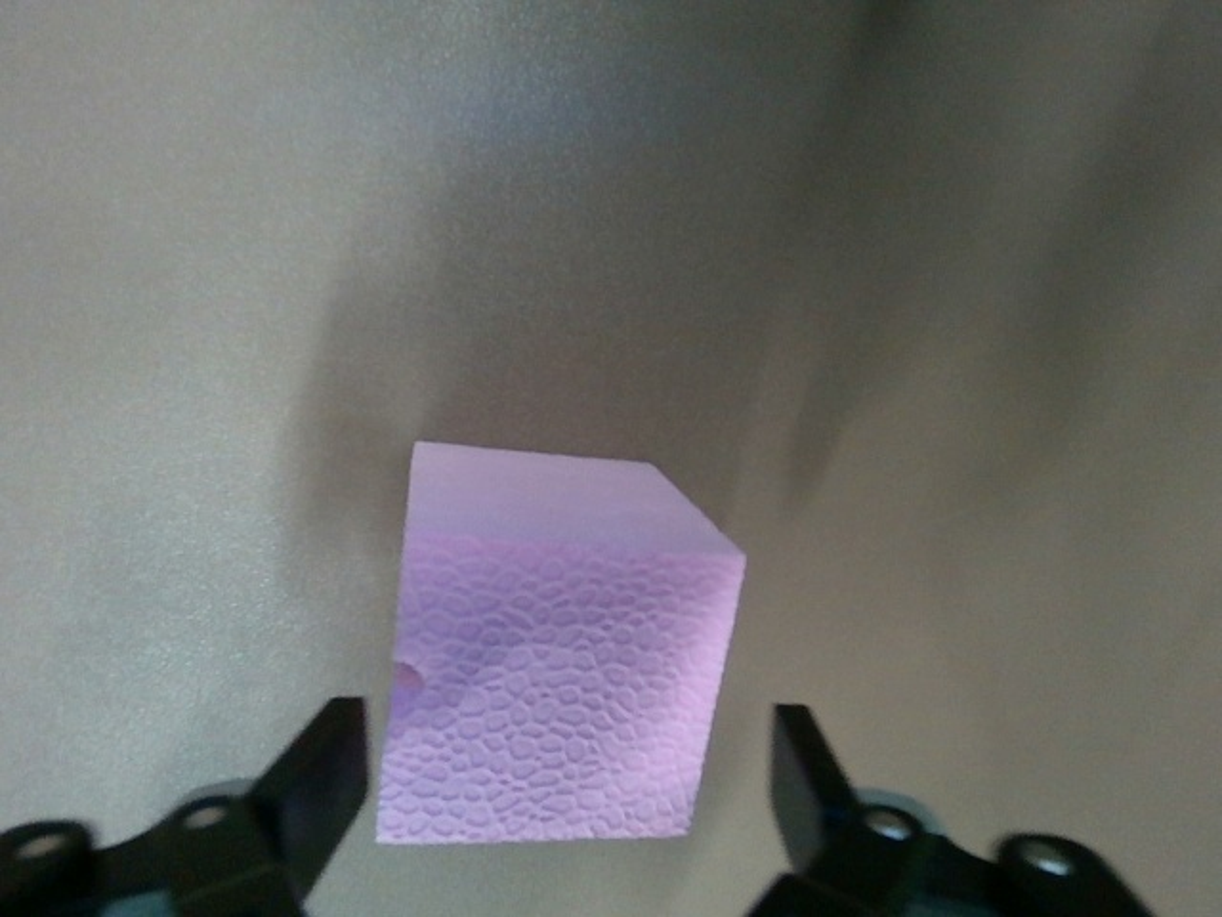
Q: Determine the physical width of the purple block. Report lengths in mm. Number only.
A: 59
